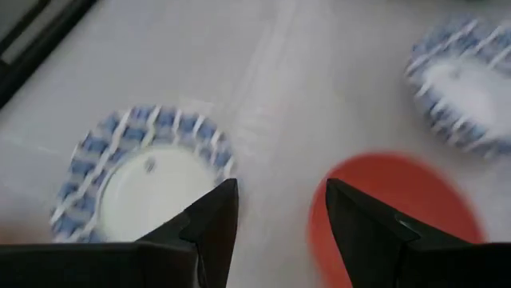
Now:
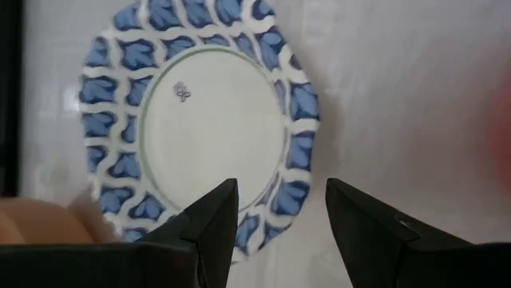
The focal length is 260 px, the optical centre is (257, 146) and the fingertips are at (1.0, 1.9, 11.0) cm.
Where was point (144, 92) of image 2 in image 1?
[123, 156]
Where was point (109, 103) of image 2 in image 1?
[98, 154]
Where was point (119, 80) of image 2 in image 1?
[112, 144]
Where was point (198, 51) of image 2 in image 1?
[172, 148]
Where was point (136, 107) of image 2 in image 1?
[112, 165]
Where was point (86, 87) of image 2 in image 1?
[89, 140]
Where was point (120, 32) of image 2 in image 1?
[131, 120]
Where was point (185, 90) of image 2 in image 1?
[152, 166]
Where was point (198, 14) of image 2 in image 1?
[186, 128]
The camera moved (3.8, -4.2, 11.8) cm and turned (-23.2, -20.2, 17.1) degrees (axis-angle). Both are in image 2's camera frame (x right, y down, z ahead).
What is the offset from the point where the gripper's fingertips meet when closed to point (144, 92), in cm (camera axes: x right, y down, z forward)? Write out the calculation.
Same point in image 1: (123, 156)
Lens distortion: small
With the camera's turn undone = (123, 156) rotated by (23.2, 20.2, -17.1) degrees = (214, 76)
Parallax in x = 214 − 144 = 70 px
Pixels from centre = 214 − 257 = -43 px
Depth = (focal length × move right − pixels from centre × move ahead) ÷ parallax = (260 × 3.8 − (-43) × 11.8) ÷ 70 = (988 − (-507.4)) ÷ 70 = 1495.4 ÷ 70 = 21.4 cm
Right of the camera = (x − centre x) × depth ÷ focal length = (144 − 257) × 21.4 ÷ 260 = -9.3 cm
Down from the camera = (y − centre y) × depth ÷ focal length = (92 − 146) × 21.4 ÷ 260 = -4.4 cm
From the fingertips = (right, down, depth) − fingertips = (-9.3, -4.4, 21.4) − (1.0, 1.9, 11.0) = (-10.3, -6.3, 10.4) cm
Between the fingers? no
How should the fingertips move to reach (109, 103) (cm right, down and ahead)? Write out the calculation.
Same point in image 1: (98, 154)
Lens distortion: small
With the camera's turn undone = (98, 154) rotated by (23.2, 20.2, -17.1) degrees = (195, 82)
Parallax in x = 195 − 109 = 86 px
Pixels from centre = 195 − 257 = -62 px
Depth = (focal length × move right − pixels from centre × move ahead) ÷ parallax = (260 × 3.8 − (-62) × 11.8) ÷ 86 = (988 − (-731.6)) ÷ 86 = 1719.6 ÷ 86 = 20.0 cm
Right of the camera = (x − centre x) × depth ÷ focal length = (109 − 257) × 20.0 ÷ 260 = -11.4 cm
Down from the camera = (y − centre y) × depth ÷ focal length = (103 − 146) × 20.0 ÷ 260 = -3.3 cm
From the fingertips = (right, down, depth) − fingertips = (-11.4, -3.3, 20.0) − (1.0, 1.9, 11.0) = (-12.4, -5.2, 9.0) cm
Between the fingers? no
